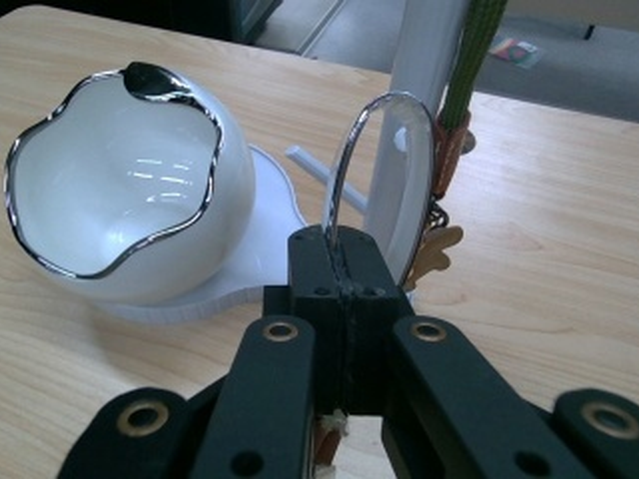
**What's the z-distance of the spot at pixel (58, 202) from the camera? In millimeters, please. A rough figure will do. Format: JSON**
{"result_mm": 255}

**What's the z-distance of the spot at pixel (574, 60) from the camera? In millimeters, please. A rough figure will do. Format: JSON**
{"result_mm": 1808}

**What's the z-distance of the spot at pixel (576, 250) from the camera? In millimeters, please. A rough figure will do. Format: JSON**
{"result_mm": 315}

**What's the z-distance of the spot at pixel (504, 38) from the camera? In millimeters, please. A rough figure will do. Format: JSON**
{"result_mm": 1901}

**What's the z-distance of the spot at pixel (292, 338) from the camera? In millimeters, please. A rough figure will do. Format: JSON**
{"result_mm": 71}

